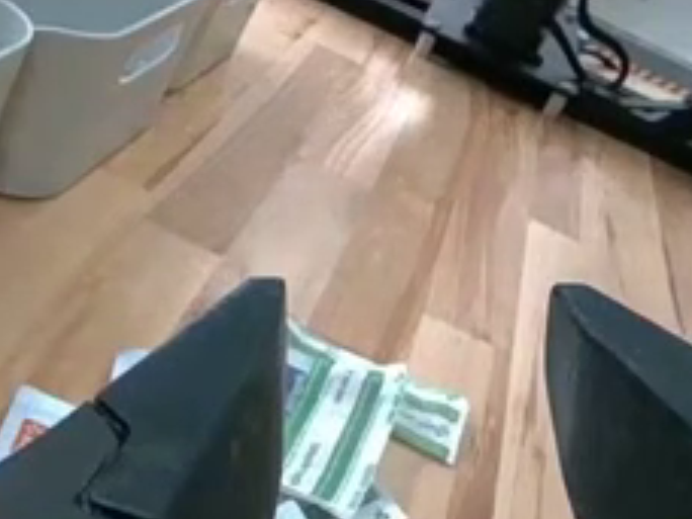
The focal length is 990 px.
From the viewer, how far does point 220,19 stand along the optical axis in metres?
0.505

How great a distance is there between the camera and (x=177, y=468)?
67mm

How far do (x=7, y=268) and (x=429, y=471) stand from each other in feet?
0.550

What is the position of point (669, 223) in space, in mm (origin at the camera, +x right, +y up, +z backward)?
(212, 25, -648)

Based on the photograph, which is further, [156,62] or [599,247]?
[599,247]

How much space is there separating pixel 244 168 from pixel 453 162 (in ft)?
0.515

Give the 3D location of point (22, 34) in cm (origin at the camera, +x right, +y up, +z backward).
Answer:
(-11.3, 7.8, -33.5)

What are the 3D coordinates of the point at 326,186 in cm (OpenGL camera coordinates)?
(-1.1, 3.8, -50.5)

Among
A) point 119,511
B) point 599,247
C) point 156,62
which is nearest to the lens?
point 119,511

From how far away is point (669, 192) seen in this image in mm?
699

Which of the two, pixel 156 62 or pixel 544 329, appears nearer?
pixel 156 62

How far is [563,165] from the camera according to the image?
0.663 m

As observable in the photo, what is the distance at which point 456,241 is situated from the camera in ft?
1.672

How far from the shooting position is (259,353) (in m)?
0.088

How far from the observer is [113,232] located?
39.9cm

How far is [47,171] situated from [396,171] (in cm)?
21.9

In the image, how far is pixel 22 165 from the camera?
0.381 meters

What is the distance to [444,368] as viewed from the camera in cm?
41.3

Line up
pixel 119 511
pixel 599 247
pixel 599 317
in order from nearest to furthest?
1. pixel 119 511
2. pixel 599 317
3. pixel 599 247

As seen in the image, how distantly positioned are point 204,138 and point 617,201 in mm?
291

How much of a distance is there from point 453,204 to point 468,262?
0.185ft

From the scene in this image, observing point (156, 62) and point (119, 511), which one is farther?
point (156, 62)

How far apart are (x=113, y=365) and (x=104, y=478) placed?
0.917ft
